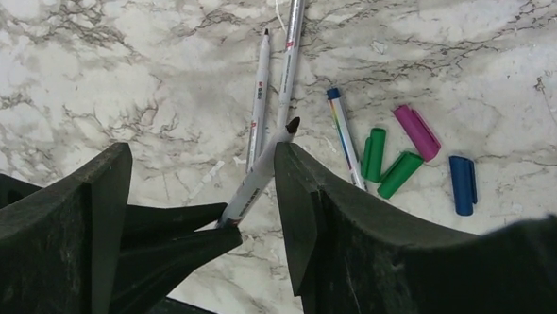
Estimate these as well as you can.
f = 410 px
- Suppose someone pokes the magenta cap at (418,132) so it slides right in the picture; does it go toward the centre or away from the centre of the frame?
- Away from the centre
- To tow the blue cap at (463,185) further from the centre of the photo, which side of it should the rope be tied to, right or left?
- Right
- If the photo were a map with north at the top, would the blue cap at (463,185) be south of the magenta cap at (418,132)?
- Yes
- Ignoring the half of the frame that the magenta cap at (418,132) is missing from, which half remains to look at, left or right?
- Right
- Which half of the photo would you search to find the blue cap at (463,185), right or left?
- Right
